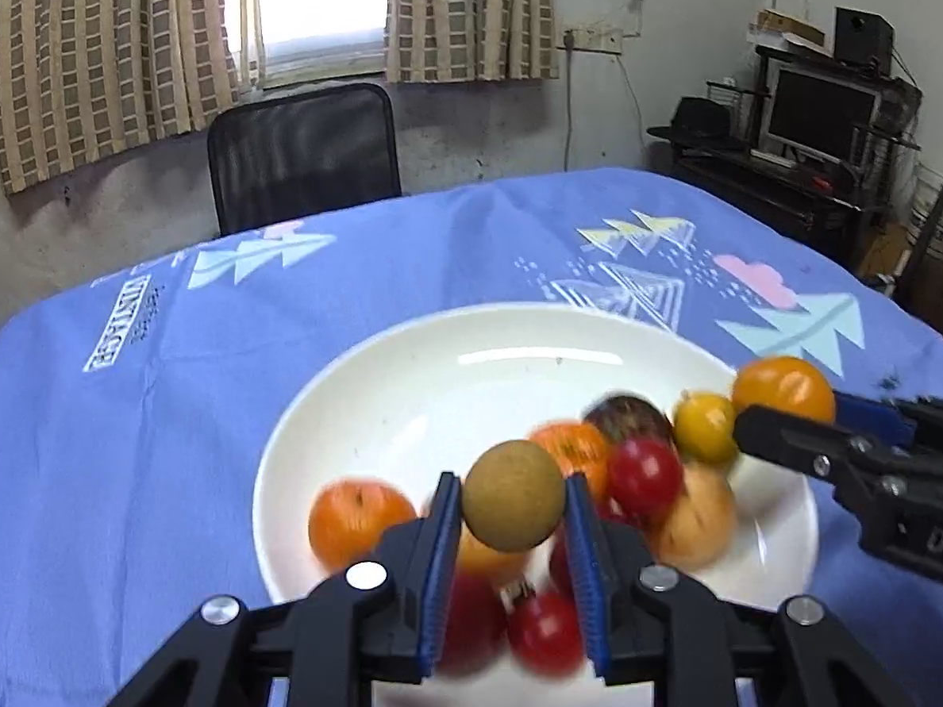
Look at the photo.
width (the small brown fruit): 25 mm.
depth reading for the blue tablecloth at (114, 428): 249 mm.
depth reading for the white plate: 275 mm.
